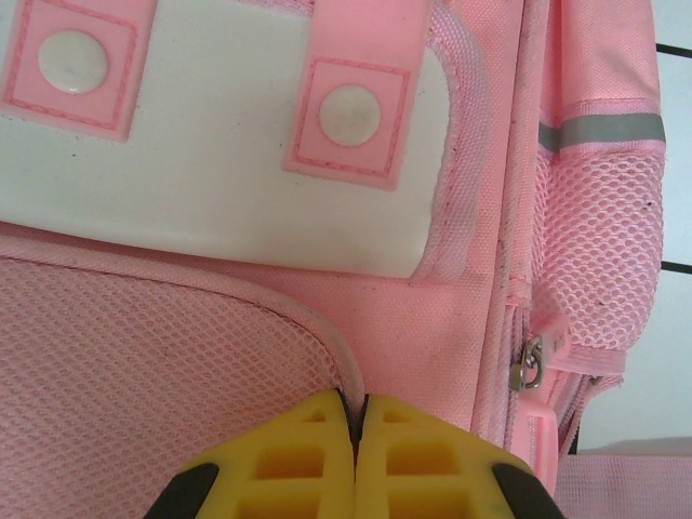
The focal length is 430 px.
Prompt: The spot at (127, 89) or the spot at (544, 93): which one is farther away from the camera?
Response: spot at (544, 93)

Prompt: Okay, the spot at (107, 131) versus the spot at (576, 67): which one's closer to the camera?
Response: spot at (107, 131)

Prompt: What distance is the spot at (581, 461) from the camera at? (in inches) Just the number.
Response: 7.0

